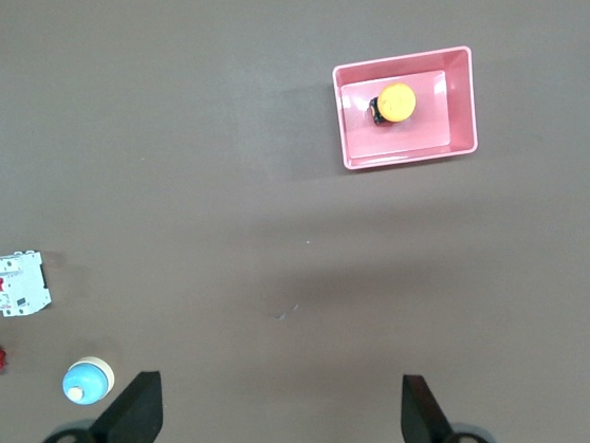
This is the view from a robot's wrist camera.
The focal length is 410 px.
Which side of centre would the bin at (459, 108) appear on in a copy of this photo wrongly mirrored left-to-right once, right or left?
left
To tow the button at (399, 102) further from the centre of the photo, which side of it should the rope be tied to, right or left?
right
